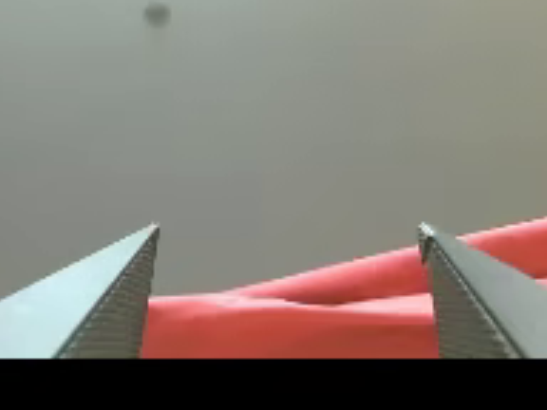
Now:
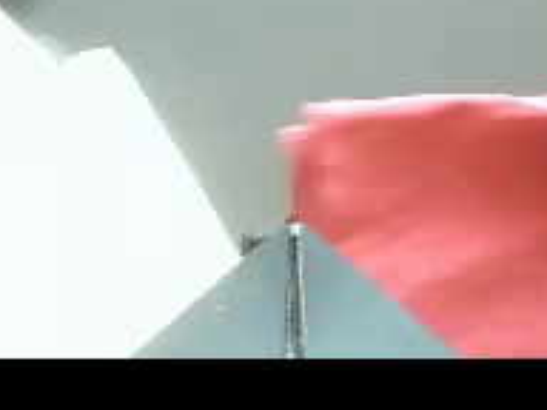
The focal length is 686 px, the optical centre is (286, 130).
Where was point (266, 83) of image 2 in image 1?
out of view
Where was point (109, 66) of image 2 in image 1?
out of view
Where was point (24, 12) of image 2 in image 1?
out of view
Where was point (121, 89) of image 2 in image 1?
out of view
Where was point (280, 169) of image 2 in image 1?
out of view
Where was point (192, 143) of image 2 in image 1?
out of view
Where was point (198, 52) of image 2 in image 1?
out of view
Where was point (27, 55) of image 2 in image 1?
out of view
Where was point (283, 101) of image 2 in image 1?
out of view
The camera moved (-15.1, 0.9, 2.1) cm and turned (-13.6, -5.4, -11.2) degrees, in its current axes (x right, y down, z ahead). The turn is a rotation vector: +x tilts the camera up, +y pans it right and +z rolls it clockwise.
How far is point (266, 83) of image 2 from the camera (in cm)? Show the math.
Match in image 1: out of view, so can't triangulate
Depth ≈ 39.5 cm
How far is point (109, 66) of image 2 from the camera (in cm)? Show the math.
Match in image 1: out of view, so can't triangulate
Depth ≈ 39.8 cm
